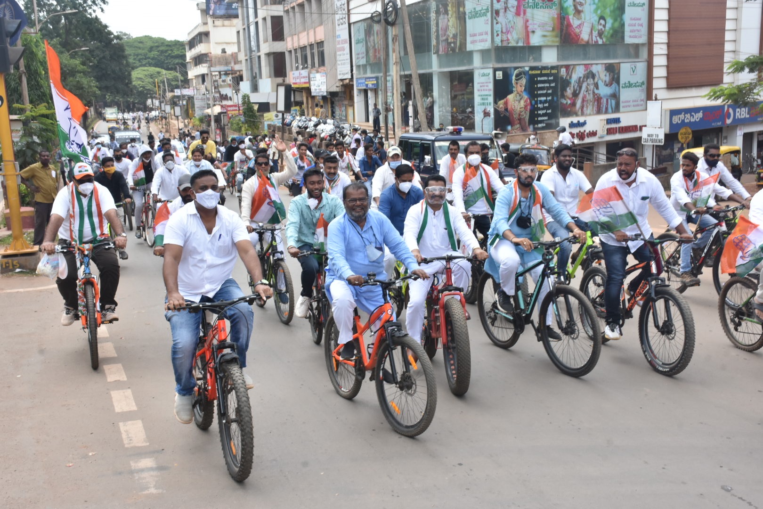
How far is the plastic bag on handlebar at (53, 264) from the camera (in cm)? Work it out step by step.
Endpoints: (36, 270), (67, 270)
True size ≈ 32.4 cm
Apparent size = 67 - 36 = 31 px
Focal length ≈ 770 px
Depth = focal length · true size / apparent size = 770 · 32.4 / 31 = 804.8 cm
